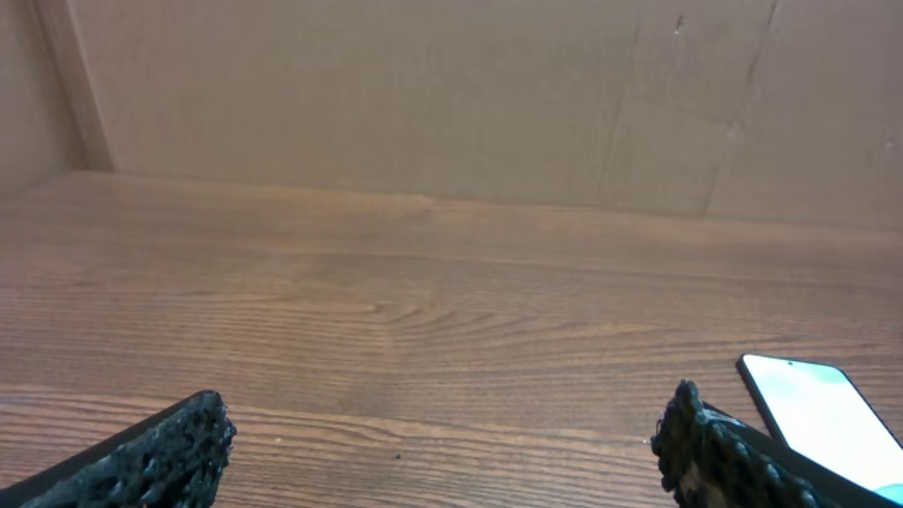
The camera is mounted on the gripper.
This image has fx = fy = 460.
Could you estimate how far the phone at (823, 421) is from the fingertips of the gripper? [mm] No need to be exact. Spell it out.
three hundred thirty-eight millimetres
